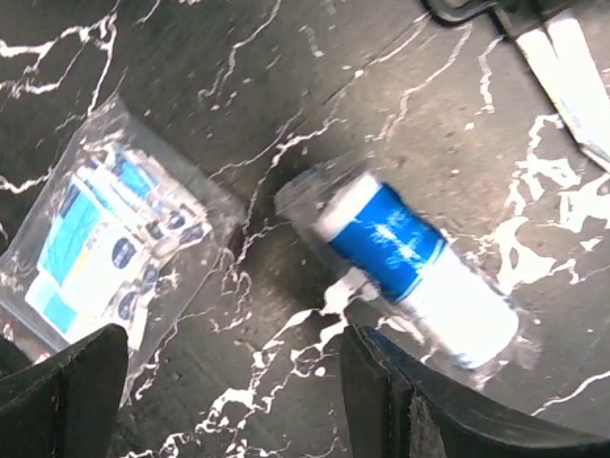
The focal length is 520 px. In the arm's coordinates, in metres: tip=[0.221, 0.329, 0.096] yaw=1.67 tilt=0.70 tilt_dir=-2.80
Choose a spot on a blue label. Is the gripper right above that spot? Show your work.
Blue label: pixel (388, 243)
Going straight down, the gripper lands at: (273, 277)
Error right in the picture ≈ 0.045 m
Error up in the picture ≈ 0.021 m
Picture right, in the arm's axes = (cos(yaw), sin(yaw)) = (cos(1.67), sin(1.67)) = (-0.099, 0.995)
Picture up, in the arm's axes = (-sin(yaw), cos(yaw)) = (-0.995, -0.099)
Move = error right · picture right + error up · picture up = 0.045 · (-0.099, 0.995) + 0.021 · (-0.995, -0.099) = (-0.025, 0.043) m
New position = tip + move = (0.221, 0.329) + (-0.025, 0.043) = (0.196, 0.372) m
Length of the move = √((-0.025)² + 0.043²) = 0.050 m
Lined up (within 0.02 m)? 0.050 ≥ 0.02, so no
